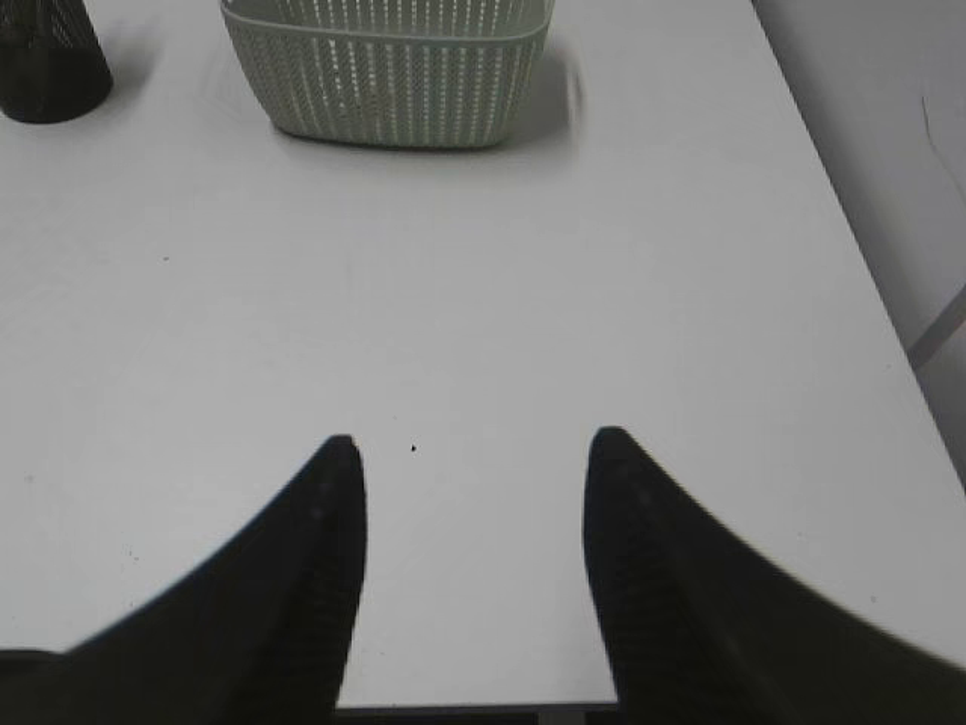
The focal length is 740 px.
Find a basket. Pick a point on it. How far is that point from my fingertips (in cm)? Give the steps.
Where the fingertips would meet: pixel (478, 490), depth ≈ 12.1 cm
Basket: pixel (385, 68), depth ≈ 44.9 cm
Forward = object depth - fingertip depth = 44.9 - 12.1 = 32.8 cm
Right of the fingertips ≈ -5.9 cm
Down from the fingertips ≈ -18.6 cm
Straight-line distance = √(forward² + right² + down²) = √(32.8² + (-5.9)² + (-18.6)²) = 38.2 cm
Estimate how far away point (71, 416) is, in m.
0.380
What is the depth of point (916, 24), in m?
0.511
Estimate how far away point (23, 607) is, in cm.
32.4
